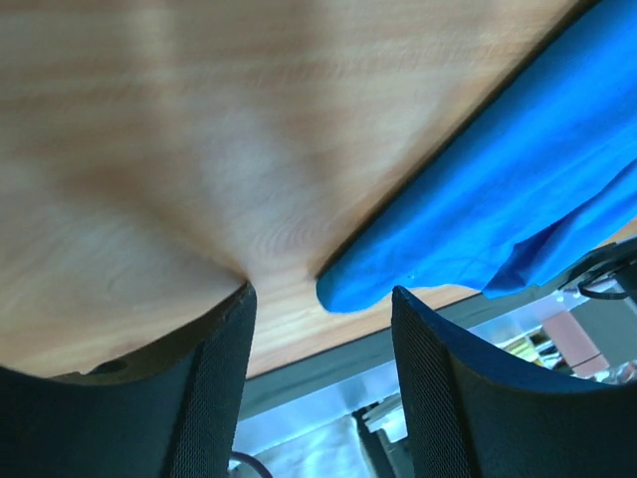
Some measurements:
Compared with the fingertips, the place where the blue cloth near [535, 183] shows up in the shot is higher.
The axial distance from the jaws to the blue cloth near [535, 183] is 25 millimetres.
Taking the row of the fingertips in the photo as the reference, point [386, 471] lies below it.
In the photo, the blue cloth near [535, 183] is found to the right of the gripper.
